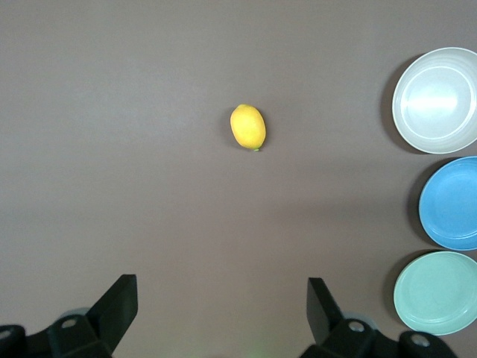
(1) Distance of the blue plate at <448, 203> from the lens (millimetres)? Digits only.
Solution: 599
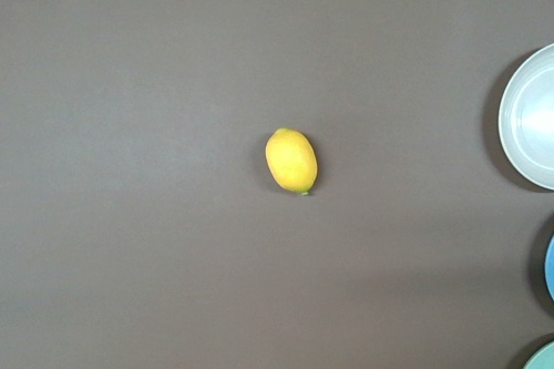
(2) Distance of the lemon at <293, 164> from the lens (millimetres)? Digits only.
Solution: 547
